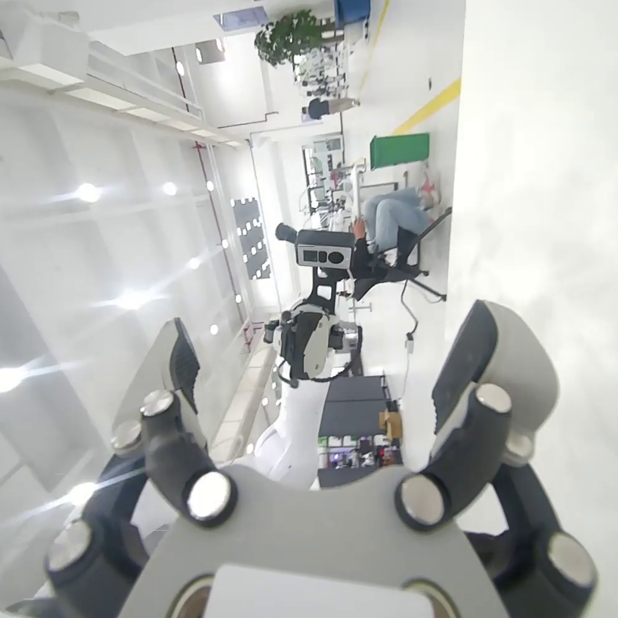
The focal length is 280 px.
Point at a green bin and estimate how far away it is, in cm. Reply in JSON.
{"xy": [387, 150], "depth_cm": 237.5}
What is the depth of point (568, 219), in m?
0.213
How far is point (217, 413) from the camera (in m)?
6.760
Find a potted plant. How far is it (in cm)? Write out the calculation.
Position in the image: (292, 35)
Edges: (257, 50), (321, 24)
Apparent size = √((321 − 257)² + (50 − 24)²) = 69 px
True size ≈ 107.1 cm
Distance from the camera = focal length × true size / apparent size = 280 × 107.1 / 69 = 434.6 cm
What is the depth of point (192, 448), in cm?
6.9
